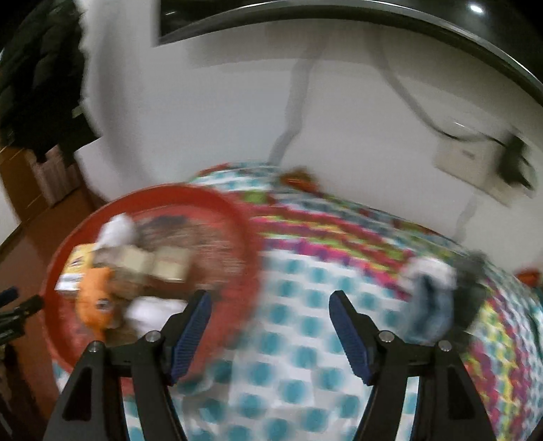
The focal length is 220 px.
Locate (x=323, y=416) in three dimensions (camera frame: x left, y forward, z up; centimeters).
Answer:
(-4.6, 12.5, -16.7)

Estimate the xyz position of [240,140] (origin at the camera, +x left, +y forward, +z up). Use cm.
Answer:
(6.6, 44.0, 17.3)

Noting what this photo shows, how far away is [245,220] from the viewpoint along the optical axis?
0.274 metres

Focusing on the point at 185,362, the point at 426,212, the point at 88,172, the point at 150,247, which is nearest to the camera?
the point at 185,362

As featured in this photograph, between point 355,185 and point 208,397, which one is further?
point 355,185

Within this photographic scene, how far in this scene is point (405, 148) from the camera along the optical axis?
28.1cm

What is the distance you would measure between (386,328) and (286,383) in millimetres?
122

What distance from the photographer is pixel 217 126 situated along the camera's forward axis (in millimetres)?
450

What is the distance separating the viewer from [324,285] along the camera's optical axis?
0.239 metres

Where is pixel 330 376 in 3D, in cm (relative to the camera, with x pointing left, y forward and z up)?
(-5.5, 15.5, -14.2)

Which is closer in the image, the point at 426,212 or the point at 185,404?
the point at 185,404

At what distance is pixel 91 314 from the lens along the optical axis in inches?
5.59

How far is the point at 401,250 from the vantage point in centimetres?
28.4

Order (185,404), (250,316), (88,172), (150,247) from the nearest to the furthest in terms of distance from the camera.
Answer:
(185,404)
(250,316)
(150,247)
(88,172)

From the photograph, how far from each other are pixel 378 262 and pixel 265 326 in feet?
0.573

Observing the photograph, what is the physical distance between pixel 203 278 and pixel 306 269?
4.95 inches

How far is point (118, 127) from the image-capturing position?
0.683 meters

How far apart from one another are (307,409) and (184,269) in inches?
6.98

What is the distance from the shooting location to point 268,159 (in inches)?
17.06

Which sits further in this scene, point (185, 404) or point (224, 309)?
point (224, 309)

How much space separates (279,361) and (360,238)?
8.31 inches

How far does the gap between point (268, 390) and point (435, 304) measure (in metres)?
0.163

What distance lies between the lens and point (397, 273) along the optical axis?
249 mm
